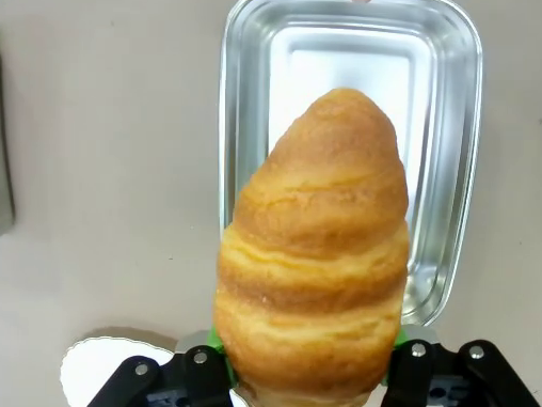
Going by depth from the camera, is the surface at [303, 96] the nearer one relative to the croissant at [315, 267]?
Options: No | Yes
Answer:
No
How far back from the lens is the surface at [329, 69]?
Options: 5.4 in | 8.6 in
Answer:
8.6 in
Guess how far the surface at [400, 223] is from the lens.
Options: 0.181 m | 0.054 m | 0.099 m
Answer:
0.099 m
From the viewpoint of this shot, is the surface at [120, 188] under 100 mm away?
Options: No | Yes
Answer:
No
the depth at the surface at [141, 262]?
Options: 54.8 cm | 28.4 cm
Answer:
28.4 cm
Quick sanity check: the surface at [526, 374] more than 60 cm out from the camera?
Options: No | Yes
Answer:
No
